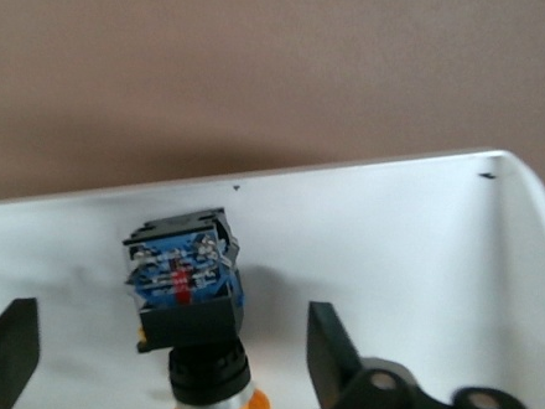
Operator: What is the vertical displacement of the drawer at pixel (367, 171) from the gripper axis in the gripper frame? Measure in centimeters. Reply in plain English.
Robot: 4.4 cm up.
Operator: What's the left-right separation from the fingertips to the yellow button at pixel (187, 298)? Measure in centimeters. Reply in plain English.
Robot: It comes to 0.3 cm right.
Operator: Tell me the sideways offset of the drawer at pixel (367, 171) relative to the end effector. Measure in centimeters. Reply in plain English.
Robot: That's 7.2 cm right.
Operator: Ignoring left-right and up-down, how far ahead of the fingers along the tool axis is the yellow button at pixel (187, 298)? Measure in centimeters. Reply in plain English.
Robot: 1.4 cm forward.
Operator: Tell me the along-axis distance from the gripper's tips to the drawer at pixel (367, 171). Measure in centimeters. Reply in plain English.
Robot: 2.4 cm in the pointing direction.
